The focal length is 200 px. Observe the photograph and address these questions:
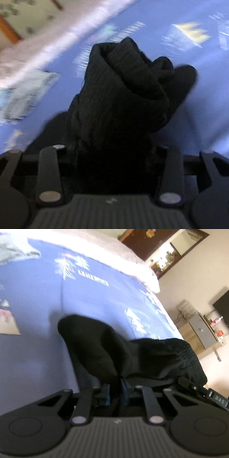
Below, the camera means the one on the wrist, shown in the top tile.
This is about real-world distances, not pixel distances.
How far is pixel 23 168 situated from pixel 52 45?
3.233 feet

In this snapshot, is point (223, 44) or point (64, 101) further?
point (64, 101)

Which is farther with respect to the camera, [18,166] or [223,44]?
[223,44]

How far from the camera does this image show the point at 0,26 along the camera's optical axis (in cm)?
205.4

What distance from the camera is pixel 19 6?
1.987 m

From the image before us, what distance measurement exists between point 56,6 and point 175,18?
203.7 centimetres

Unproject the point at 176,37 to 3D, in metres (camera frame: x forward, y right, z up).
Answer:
(0.423, 0.142, 0.173)

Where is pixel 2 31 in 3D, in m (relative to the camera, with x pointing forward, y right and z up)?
(2.090, -1.405, 0.999)

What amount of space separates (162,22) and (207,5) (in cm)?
14.3

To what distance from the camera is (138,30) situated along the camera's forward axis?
1.892 feet

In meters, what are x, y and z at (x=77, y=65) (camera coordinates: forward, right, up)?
(0.703, -0.132, 0.176)

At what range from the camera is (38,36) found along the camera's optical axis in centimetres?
145.8

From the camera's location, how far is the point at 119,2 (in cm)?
81.1

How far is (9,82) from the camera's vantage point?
111.9 centimetres

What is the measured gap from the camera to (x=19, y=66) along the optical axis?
3.769ft

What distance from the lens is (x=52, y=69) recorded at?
884 mm

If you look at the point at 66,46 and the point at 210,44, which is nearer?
the point at 210,44

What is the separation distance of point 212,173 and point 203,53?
311 millimetres

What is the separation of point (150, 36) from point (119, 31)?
0.206 m

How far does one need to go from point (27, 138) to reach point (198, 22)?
557 mm

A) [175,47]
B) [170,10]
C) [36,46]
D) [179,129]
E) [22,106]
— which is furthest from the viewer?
[36,46]

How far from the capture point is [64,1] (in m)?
2.023

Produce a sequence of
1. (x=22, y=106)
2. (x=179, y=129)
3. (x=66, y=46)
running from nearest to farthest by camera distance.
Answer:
(x=179, y=129) < (x=22, y=106) < (x=66, y=46)
